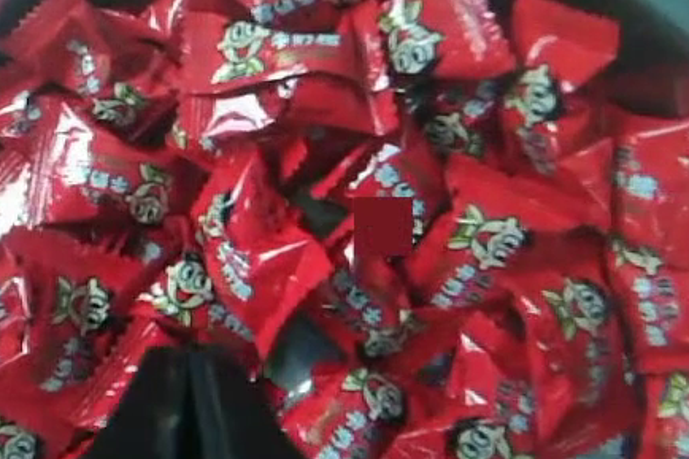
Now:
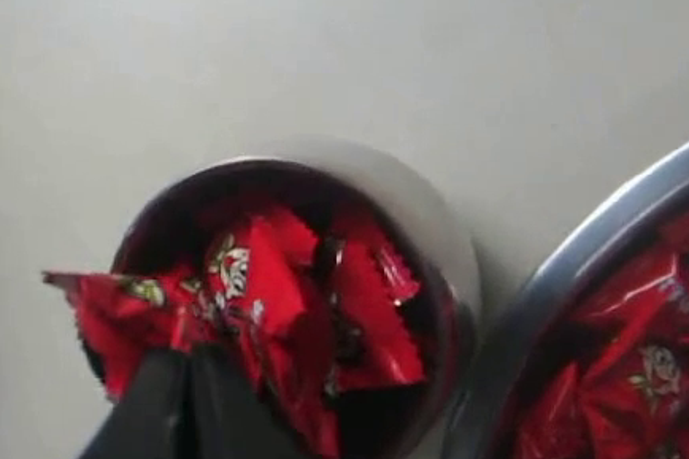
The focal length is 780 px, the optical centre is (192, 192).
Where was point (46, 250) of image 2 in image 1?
out of view
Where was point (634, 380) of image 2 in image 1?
out of view
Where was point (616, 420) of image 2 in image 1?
out of view
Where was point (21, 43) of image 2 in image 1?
out of view
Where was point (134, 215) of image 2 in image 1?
out of view
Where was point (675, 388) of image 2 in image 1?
out of view
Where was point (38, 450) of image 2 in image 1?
out of view
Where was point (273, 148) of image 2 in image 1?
out of view
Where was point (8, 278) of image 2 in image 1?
out of view
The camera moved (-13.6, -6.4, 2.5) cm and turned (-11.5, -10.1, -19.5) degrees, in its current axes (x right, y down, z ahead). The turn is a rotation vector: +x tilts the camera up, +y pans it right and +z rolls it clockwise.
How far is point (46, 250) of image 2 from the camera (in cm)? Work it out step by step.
Match in image 1: out of view, so can't triangulate
Estimated depth ≈ 25.9 cm
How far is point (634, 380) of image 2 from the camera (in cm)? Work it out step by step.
Match in image 1: out of view, so can't triangulate
Estimated depth ≈ 16.3 cm
